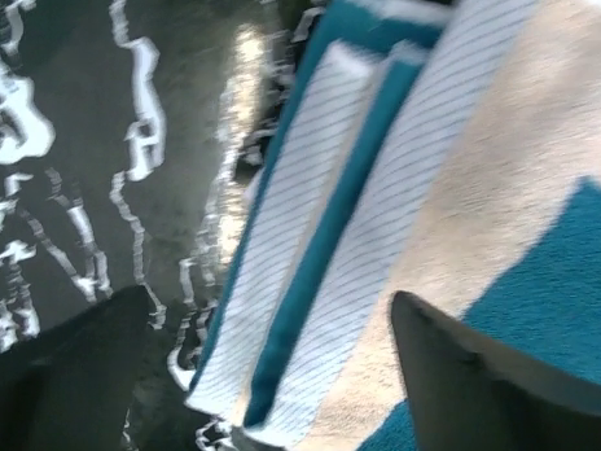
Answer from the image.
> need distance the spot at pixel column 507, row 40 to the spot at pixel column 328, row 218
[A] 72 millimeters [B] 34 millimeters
A
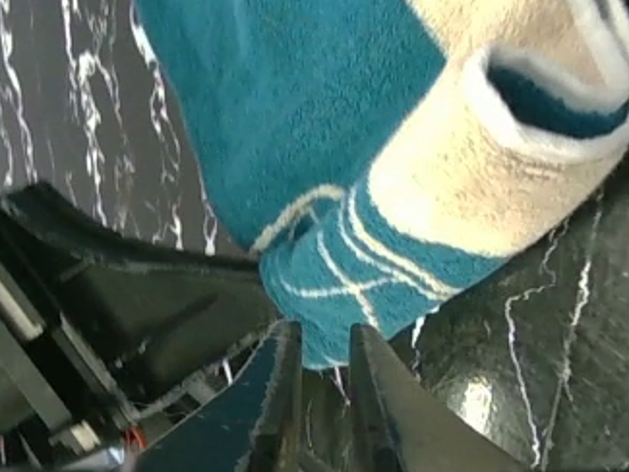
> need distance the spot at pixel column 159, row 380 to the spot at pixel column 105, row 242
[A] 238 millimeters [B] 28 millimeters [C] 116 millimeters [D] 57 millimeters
D
